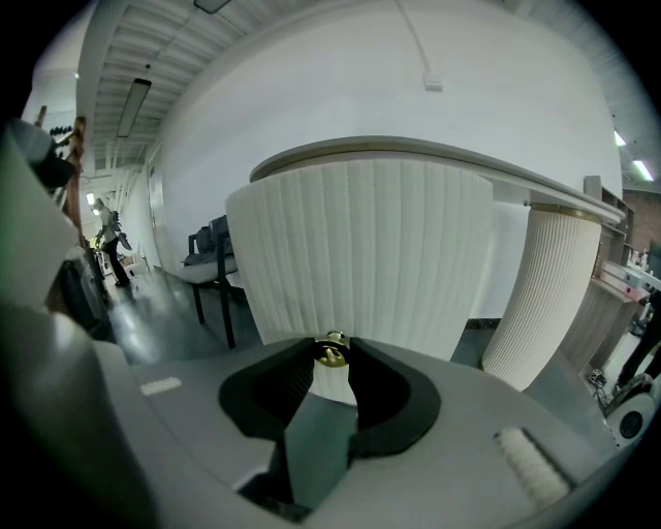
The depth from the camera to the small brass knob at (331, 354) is 0.097 metres.
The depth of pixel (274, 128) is 0.717 metres.
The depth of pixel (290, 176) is 0.089 metres.
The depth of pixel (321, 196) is 0.089 metres.
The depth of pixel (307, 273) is 0.103 metres.
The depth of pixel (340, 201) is 0.088 metres.
